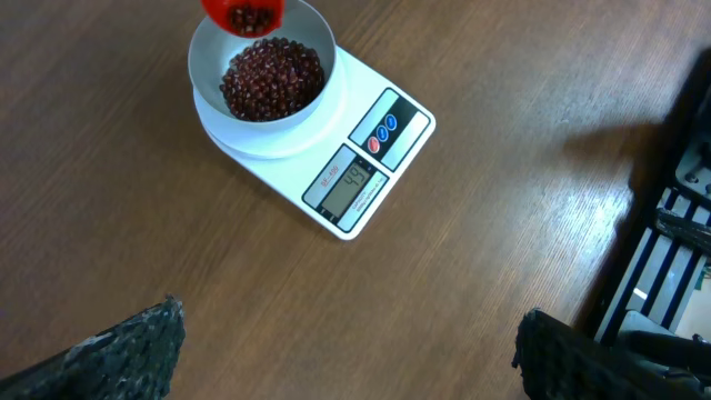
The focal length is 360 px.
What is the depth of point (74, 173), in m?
0.358
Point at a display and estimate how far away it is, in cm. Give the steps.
Location: (353, 179)
Edge pixels: (330, 211), (362, 167)
Apparent size = sqrt((362 - 330)^2 + (211 - 167)^2) = 54 px
True size ≈ 5.2 cm
Depth = focal length * true size / apparent size = 360 * 5.2 / 54 = 34.7 cm
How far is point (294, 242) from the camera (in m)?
0.348
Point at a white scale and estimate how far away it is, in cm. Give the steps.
Location: (334, 165)
Edge pixels: (262, 180), (354, 57)
Apparent size = sqrt((354 - 262)^2 + (180 - 57)^2) = 154 px
True size ≈ 15.3 cm
Depth = focal length * true size / apparent size = 360 * 15.3 / 154 = 35.8 cm
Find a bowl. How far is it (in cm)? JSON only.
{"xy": [216, 46], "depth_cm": 31.8}
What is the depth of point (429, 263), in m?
0.346
